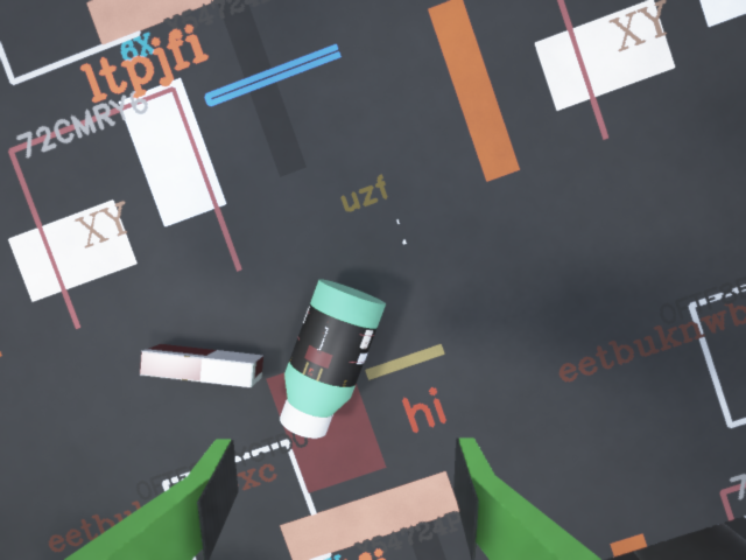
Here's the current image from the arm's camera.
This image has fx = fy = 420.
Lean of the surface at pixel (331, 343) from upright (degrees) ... 90
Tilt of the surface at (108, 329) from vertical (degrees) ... 90
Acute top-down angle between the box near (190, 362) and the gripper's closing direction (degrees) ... 6
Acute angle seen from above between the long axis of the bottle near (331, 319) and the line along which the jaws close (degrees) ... 69
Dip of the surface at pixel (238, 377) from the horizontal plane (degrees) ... 0
